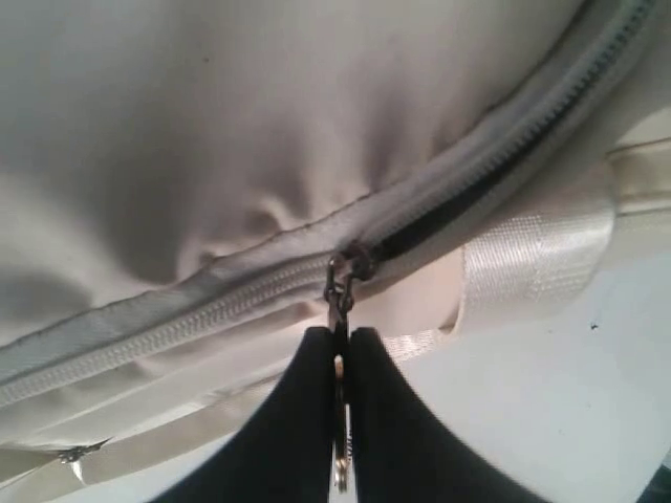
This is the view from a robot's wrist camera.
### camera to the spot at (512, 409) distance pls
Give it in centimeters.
Maybe 29.6 cm.

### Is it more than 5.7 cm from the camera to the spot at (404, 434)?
yes

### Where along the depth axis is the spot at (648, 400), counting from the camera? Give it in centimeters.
It's roughly 28.9 cm from the lens.

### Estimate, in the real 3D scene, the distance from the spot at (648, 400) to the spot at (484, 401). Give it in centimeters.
Around 8.8 cm, point to point.

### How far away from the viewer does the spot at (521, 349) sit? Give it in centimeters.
It's 28.9 cm away.

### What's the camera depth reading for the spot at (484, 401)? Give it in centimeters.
29.7 cm.

